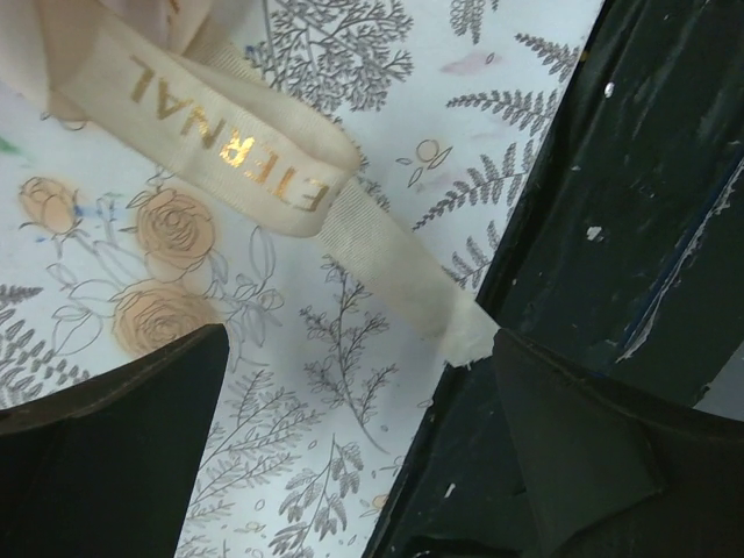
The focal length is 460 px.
The lateral correction needed for the cream ribbon located at (x=190, y=104) is to the left.
The axial distance from the jaws to the cream ribbon located at (x=190, y=104) is 0.030 m.
The lateral correction needed for the floral-print cloth located at (x=120, y=256) is to the left.
In the gripper's forward direction, the gap from the tips to the floral-print cloth located at (x=120, y=256) measures 0.026 m.
